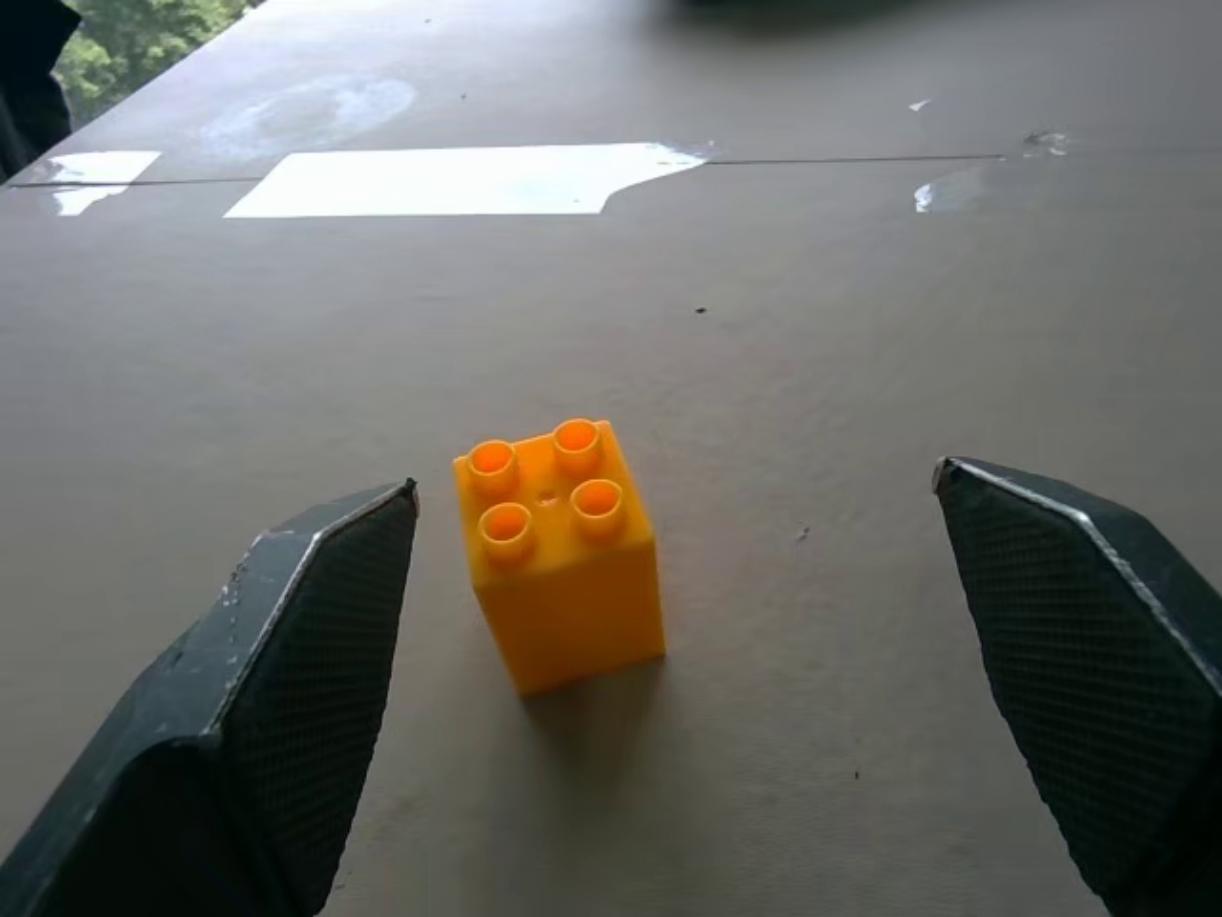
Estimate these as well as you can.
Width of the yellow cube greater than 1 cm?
Yes

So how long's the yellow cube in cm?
4.8 cm

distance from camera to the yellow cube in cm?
12.5 cm

